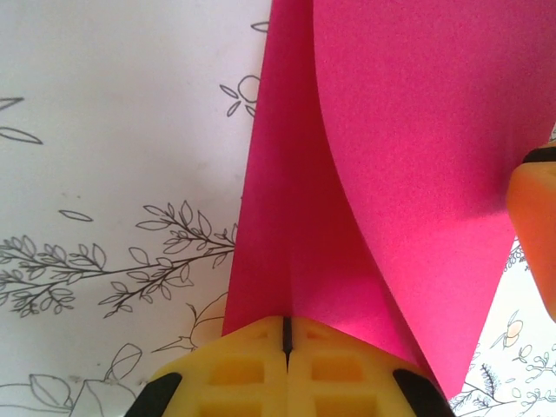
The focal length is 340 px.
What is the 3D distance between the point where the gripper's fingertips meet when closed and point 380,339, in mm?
35

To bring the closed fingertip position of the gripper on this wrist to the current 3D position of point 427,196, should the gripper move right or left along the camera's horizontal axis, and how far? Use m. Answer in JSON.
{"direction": "right", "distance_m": 0.041}

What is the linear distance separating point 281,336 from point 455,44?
3.32 inches

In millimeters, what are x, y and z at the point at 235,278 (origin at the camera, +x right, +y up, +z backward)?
(-11, -17, -84)

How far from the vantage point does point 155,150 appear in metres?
0.069

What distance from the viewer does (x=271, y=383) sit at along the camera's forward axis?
0.197 feet

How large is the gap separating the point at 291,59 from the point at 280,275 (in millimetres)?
52

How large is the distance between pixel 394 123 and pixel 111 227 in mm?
71

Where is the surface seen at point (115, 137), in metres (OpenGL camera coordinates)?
(-0.032, 0.014, -0.065)

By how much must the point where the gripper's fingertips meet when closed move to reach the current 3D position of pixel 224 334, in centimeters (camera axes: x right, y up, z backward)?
(-1.6, 0.2, 0.6)

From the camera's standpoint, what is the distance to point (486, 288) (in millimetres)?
123

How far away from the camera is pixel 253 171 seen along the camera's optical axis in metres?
0.077

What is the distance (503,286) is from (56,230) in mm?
146

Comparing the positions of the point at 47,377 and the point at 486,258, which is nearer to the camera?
the point at 47,377

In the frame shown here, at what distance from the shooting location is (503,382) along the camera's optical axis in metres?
0.153

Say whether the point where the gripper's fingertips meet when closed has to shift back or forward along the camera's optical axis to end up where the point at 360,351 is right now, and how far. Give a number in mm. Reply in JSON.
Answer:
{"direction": "back", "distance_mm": 23}

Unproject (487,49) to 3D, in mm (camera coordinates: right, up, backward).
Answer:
(55, 43, -90)

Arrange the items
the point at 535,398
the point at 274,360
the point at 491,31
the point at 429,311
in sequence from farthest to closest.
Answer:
the point at 535,398 → the point at 429,311 → the point at 491,31 → the point at 274,360

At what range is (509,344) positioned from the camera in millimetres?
144

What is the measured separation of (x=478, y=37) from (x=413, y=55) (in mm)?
21

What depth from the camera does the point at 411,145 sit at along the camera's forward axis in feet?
0.296

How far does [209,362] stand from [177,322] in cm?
1.8

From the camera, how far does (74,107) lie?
0.061 m

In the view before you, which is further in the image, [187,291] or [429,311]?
[429,311]

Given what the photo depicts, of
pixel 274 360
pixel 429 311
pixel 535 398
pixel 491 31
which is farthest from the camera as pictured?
pixel 535 398

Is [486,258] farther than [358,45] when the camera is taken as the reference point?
Yes

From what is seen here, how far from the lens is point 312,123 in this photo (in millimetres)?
78
